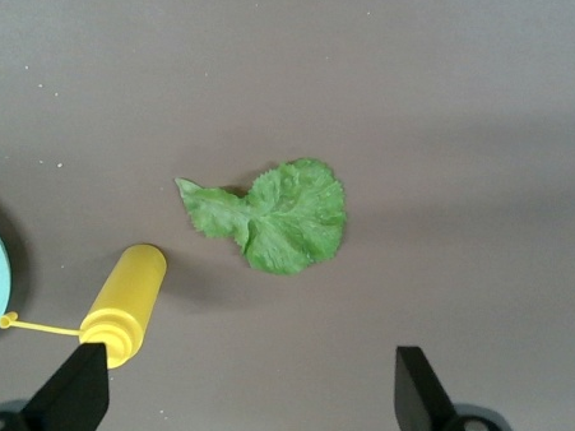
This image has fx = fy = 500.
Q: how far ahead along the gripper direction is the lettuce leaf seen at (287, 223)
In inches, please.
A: I'd say 12.7 inches.
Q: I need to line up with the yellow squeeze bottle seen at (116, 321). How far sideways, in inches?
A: Should be 4.7 inches to the left.
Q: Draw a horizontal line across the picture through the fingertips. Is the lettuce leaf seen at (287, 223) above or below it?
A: The lettuce leaf seen at (287, 223) appears above the fingertips in the picture.
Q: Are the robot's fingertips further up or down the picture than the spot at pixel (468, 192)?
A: In the picture, the robot's fingertips appear further down.
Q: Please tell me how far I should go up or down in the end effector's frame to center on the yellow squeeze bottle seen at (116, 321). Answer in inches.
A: Move the gripper 2.9 inches down.
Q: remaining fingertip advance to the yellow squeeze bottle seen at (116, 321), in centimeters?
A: The yellow squeeze bottle seen at (116, 321): 20.5 centimeters.
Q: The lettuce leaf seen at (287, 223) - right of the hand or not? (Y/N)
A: Y
